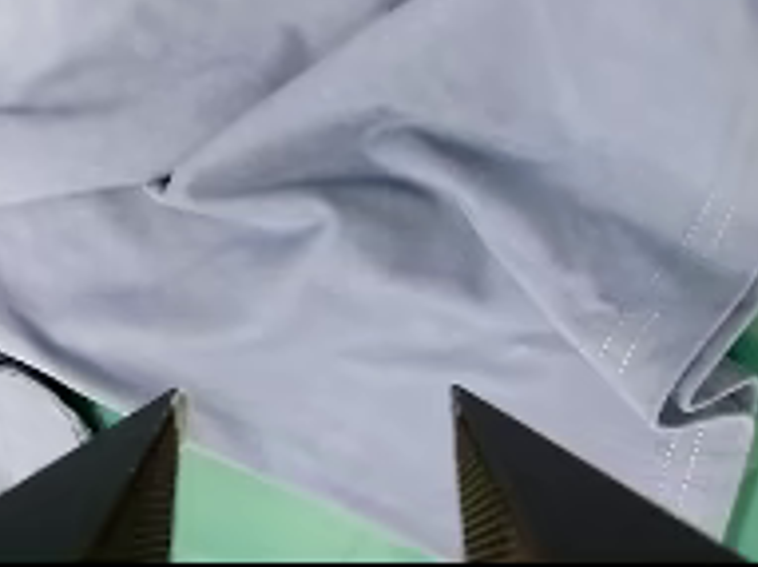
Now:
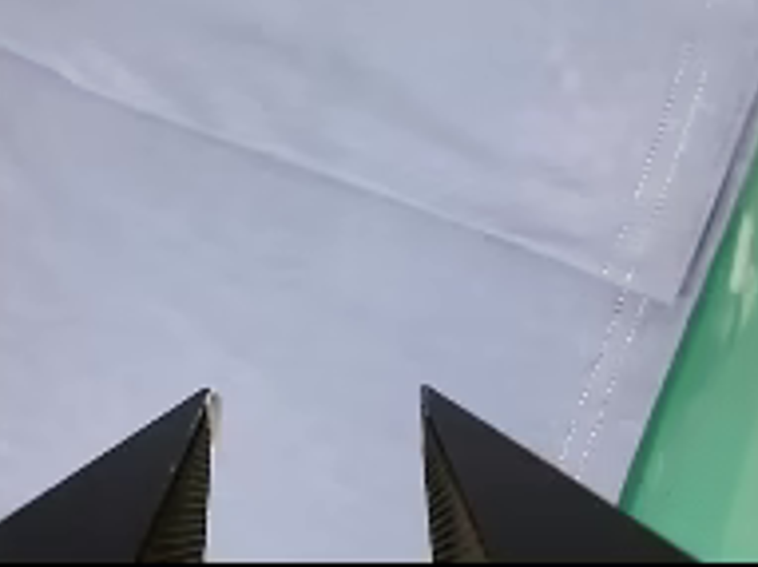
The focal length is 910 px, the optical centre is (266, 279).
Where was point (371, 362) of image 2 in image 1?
hidden
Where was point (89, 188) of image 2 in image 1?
[250, 305]
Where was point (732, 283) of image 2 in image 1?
out of view
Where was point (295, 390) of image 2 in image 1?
hidden
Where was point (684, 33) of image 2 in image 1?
out of view
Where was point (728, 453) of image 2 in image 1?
out of view
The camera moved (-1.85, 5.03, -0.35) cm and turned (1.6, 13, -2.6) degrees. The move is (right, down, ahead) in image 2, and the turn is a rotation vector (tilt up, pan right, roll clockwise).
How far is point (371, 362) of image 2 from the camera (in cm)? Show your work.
Match in image 1: hidden, so can't triangulate
Estimated depth ≈ 31.8 cm
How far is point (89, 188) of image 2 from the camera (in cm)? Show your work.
Match in image 1: (250, 305)
Lens distortion: small
Corrected for the turn = (250, 305) rotated by (-1.6, -13, 2.6) degrees = (37, 326)
Parallax in y = 326 − 188 = 138 px
Pixels from centre = 326 − 279 = 47 px
Depth = (focal length × move down − pixels from centre × move ahead) / parallax = (910 × 5.03 − 47 × (-0.35)) / 138 = (4577.3 − (-16.45)) / 138 = 4593.75 / 138 = 33.3 cm
